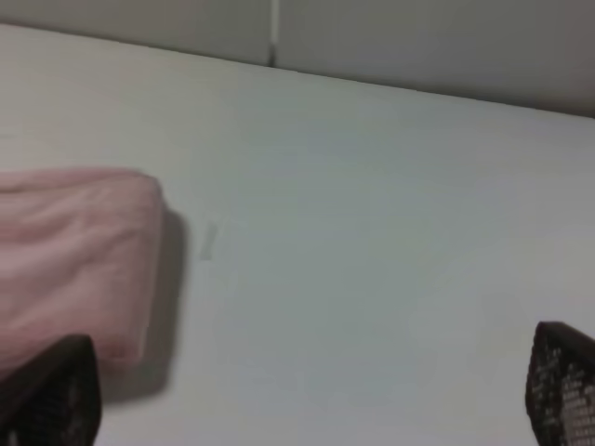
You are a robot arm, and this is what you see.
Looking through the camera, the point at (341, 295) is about 17.3 inches away.
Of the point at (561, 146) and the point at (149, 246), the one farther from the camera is the point at (561, 146).
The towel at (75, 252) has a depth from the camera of 14.6 inches.
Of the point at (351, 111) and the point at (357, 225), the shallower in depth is the point at (357, 225).
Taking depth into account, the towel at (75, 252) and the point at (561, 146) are 19.3 inches apart.
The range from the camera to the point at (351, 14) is 22.6 inches.
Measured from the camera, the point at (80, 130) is 20.4 inches away.
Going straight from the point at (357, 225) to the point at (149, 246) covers 7.3 inches.
